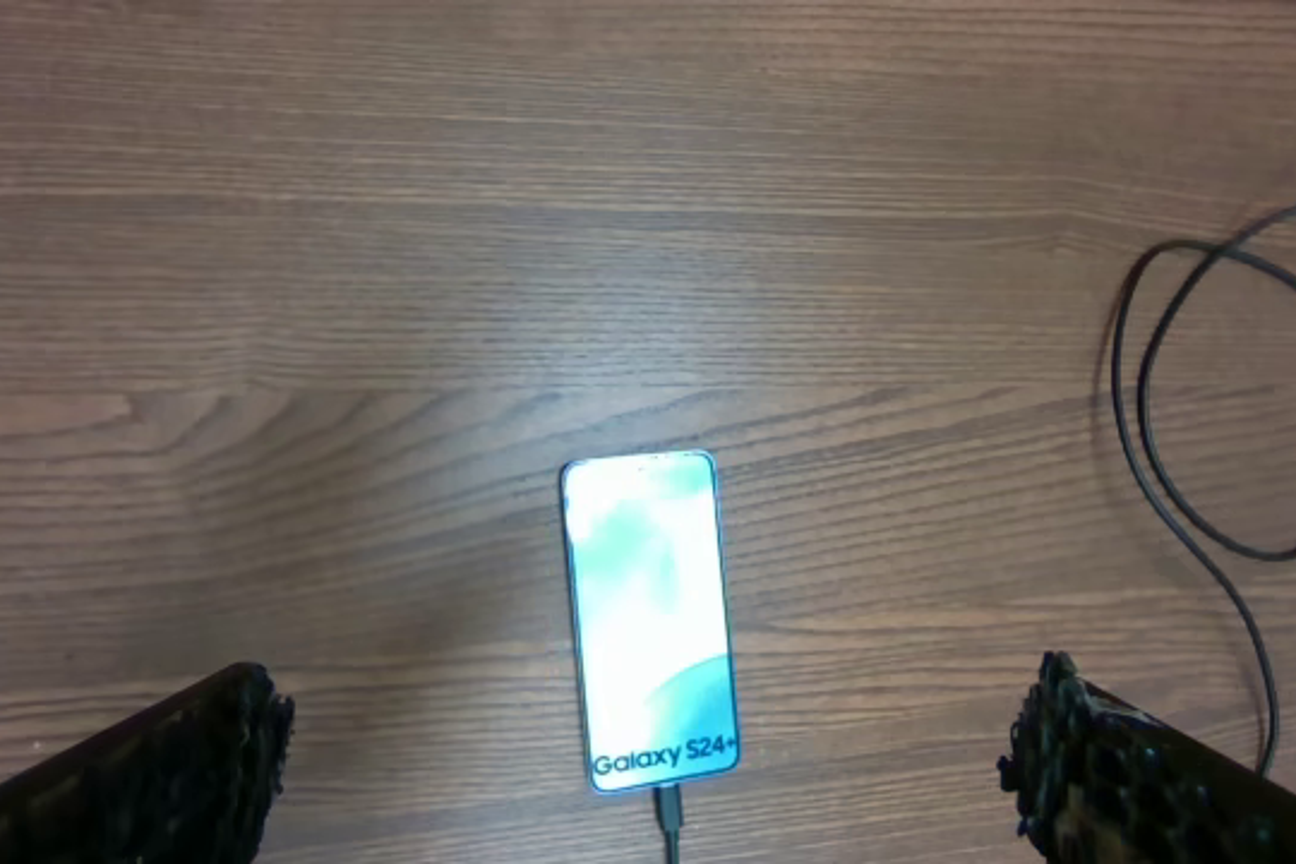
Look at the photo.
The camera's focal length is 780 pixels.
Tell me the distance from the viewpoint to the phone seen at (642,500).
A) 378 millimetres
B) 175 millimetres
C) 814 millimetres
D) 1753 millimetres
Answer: A)
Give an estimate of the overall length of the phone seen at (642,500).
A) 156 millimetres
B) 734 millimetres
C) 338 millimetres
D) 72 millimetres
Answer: A)
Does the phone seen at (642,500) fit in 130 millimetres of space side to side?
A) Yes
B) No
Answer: A)
